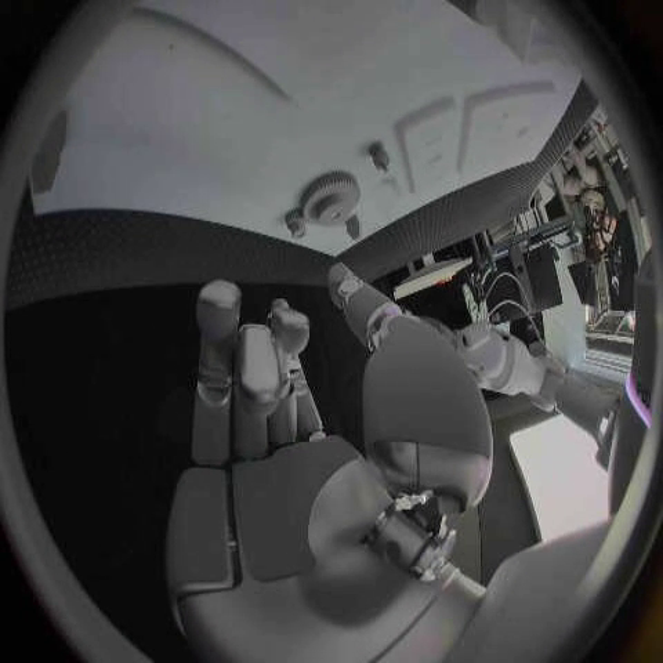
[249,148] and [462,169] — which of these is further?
[462,169]

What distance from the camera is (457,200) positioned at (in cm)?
24.6

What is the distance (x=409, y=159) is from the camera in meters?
0.134

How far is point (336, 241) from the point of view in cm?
28.2

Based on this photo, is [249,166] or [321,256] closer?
[249,166]

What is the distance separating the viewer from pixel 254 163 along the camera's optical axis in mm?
105

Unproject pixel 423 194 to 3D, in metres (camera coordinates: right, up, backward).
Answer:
(0.131, 0.149, -0.206)

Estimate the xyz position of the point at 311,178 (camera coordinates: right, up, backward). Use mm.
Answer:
(-13, 106, -141)

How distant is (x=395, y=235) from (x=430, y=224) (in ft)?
0.264

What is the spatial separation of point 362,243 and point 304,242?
0.130 m

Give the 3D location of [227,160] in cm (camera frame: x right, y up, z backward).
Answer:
(-6.6, 9.0, -9.3)

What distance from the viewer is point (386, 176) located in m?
0.162

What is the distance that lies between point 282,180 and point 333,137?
0.049 meters

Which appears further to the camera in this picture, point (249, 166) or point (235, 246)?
point (235, 246)

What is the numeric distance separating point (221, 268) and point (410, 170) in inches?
9.74

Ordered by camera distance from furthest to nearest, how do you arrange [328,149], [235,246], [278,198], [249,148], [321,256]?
1. [321,256]
2. [235,246]
3. [278,198]
4. [328,149]
5. [249,148]

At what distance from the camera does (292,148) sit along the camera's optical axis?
0.346 feet

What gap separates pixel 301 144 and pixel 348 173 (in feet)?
0.190

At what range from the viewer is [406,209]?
0.795 ft

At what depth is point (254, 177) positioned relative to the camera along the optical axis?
0.117 meters

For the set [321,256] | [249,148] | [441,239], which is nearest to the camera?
[249,148]

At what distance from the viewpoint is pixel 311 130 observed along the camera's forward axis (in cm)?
9.6

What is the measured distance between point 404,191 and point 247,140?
18.7 centimetres
